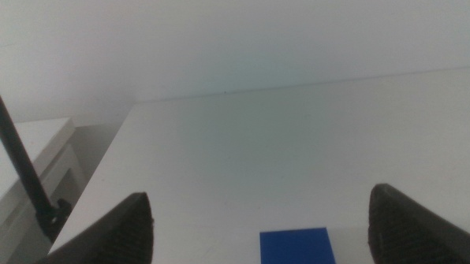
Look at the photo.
How far must the jaws travel forward to reach the level of the thin dark rod? Reply in plain English.
=> 29.9 centimeters or so.
How far forward, along the gripper's axis, is the blue cube from the tips of the jaws? Reply in plain English.
=> Approximately 10.9 centimeters.
Before approaching the blue cube, how far must I move horizontally and vertically to be lined up? Reply in plain English.
=> Move 2.9 centimeters to the right and 10.3 centimeters down to align with the blue cube.
